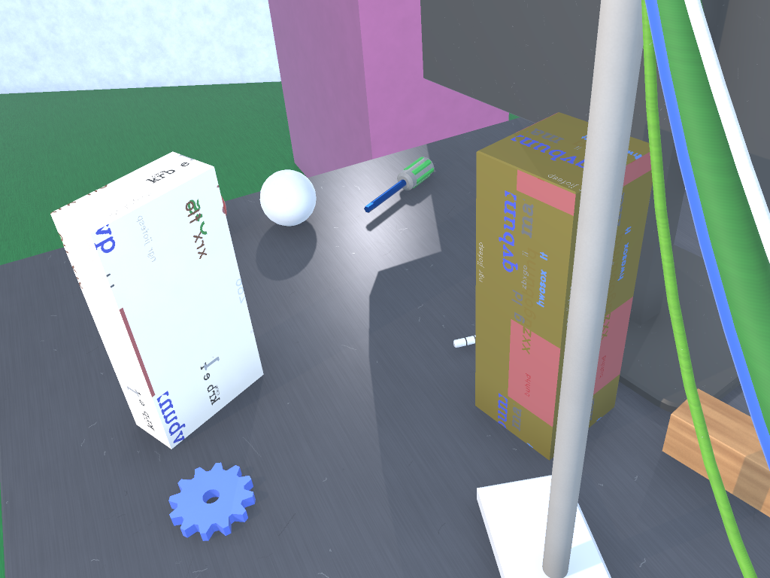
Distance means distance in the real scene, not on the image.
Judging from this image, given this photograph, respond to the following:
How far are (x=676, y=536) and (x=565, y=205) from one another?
217mm

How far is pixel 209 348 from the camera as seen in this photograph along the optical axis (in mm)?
513

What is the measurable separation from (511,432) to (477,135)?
47.6cm

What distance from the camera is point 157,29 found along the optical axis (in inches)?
126.93

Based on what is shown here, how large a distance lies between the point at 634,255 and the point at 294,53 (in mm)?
1979

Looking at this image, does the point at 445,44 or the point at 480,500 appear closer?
the point at 480,500

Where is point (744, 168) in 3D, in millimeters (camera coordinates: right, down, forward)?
(86, -29, 172)

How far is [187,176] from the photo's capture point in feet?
1.48

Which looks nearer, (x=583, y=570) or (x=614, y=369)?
(x=583, y=570)

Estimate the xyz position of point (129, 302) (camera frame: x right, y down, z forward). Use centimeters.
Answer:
(-15.7, 0.9, 44.4)

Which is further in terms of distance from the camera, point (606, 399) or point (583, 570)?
point (606, 399)

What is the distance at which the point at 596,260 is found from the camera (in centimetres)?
27.2

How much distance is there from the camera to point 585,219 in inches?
10.41

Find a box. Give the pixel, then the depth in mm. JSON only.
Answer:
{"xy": [165, 292], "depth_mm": 464}

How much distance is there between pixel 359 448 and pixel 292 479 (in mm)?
50

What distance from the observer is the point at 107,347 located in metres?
0.49

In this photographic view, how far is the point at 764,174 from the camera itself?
18.25 inches

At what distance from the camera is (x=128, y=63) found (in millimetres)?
3329
